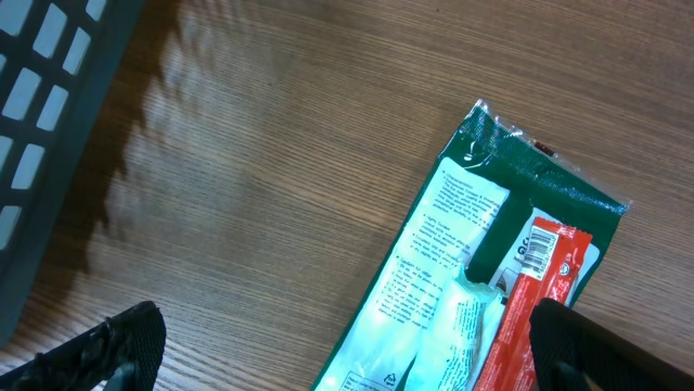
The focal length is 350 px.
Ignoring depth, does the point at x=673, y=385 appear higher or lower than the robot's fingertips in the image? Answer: In the image, the point at x=673, y=385 appears lower than the robot's fingertips.
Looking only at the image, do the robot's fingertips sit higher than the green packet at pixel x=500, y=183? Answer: No.
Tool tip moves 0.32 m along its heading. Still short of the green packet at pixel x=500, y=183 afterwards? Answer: No
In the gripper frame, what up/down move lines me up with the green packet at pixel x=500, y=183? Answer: For the arm to point straight at the green packet at pixel x=500, y=183, its up/down shift in the tool frame is 0.026 m down.
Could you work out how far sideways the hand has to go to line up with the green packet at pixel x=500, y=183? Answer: For the fingers to line up with the green packet at pixel x=500, y=183, the hand should shift 0.105 m to the right.
